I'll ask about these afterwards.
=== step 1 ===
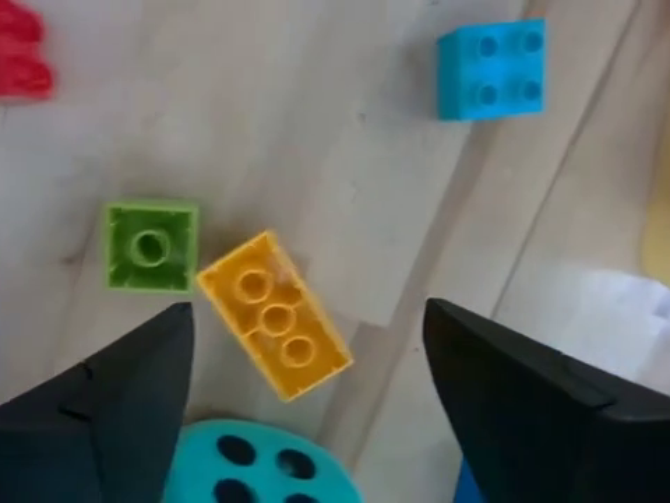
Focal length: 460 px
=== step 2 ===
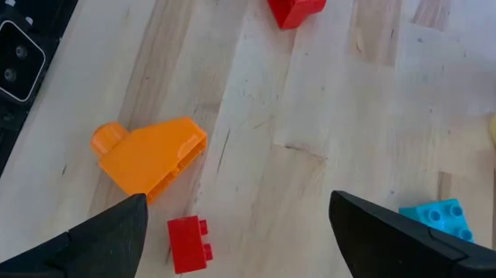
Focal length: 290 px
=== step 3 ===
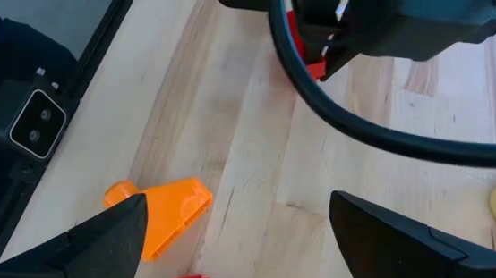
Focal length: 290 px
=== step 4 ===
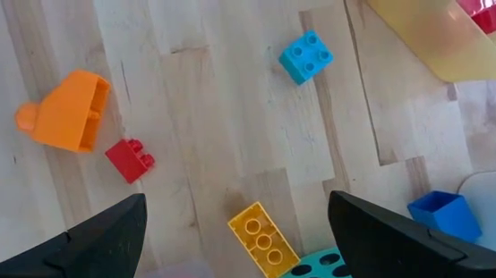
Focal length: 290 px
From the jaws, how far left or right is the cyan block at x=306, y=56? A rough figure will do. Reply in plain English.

65 mm right, approximately.

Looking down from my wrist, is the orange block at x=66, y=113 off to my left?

yes

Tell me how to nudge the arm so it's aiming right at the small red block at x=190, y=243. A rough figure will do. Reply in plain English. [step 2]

Go 27 mm left and 54 mm down.

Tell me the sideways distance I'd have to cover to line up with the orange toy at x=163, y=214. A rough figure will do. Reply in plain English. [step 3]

Looks like 48 mm left.

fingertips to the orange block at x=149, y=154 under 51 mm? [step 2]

no

